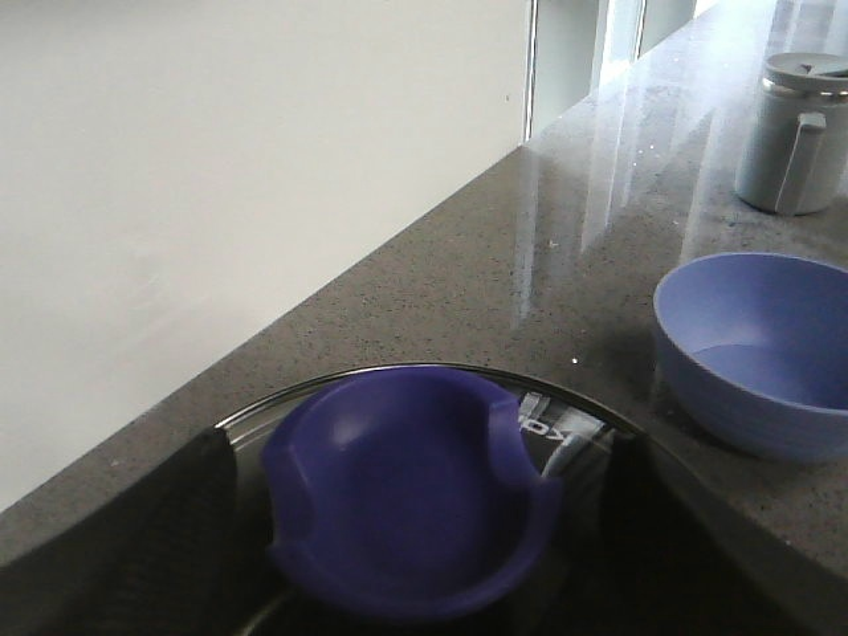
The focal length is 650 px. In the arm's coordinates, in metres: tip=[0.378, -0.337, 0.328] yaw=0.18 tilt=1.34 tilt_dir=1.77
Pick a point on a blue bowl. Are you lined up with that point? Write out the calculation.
Blue bowl: pixel (751, 325)
Where the gripper would land if lowered straight down: (427, 532)
Offset right in the image ≈ 0.210 m
Offset up in the image ≈ 0.272 m
Image right, in the arm's axes = (cos(yaw), sin(yaw)) = (cos(0.18), sin(0.18)) = (0.984, 0.179)
Image up, in the arm's axes = (-sin(yaw), cos(yaw)) = (-0.179, 0.984)
Move = offset right × image right + offset up × image up = 0.210 × (0.984, 0.179) + 0.272 × (-0.179, 0.984) = (0.158, 0.305) m
Target = tip + move = (0.378, -0.337) + (0.158, 0.305) = (0.536, -0.032) m
Length of the move = √(0.158² + 0.305²) = 0.343 m
Lined up (within 0.02 m)? 0.343 ≥ 0.02, so no
